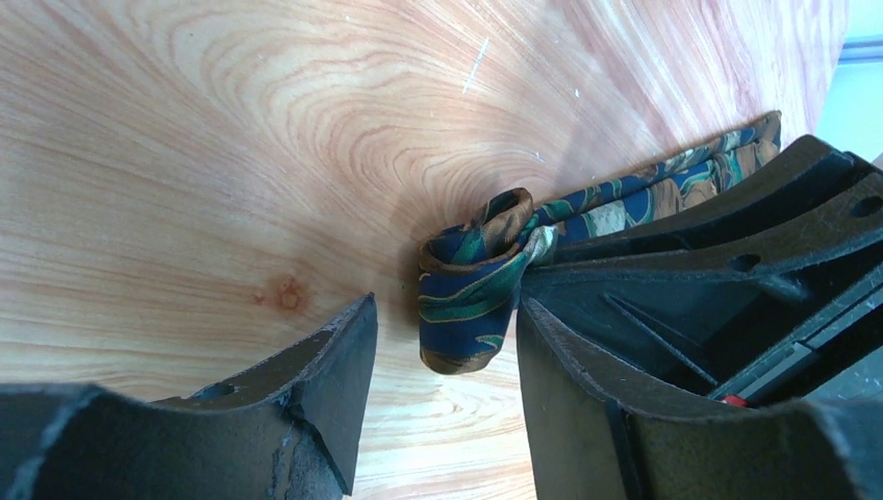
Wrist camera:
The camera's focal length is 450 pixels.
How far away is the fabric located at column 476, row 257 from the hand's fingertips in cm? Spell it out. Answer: Two centimetres
